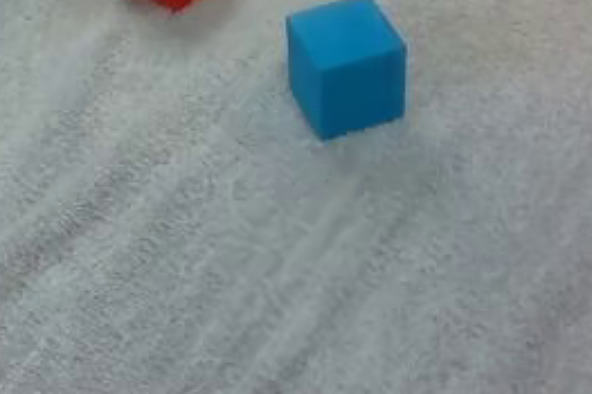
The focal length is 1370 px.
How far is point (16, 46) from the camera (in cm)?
64.4
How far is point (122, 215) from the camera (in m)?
0.566
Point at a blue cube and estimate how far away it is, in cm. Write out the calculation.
Location: (347, 52)
Opposite edges: (330, 5), (366, 126)
Size in the image = √((366 - 330)² + (126 - 5)²) = 126 px
True size ≈ 5.4 cm
Depth = focal length × true size / size in the image = 1370 × 5.4 / 126 = 58.7 cm
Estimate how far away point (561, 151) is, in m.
0.576
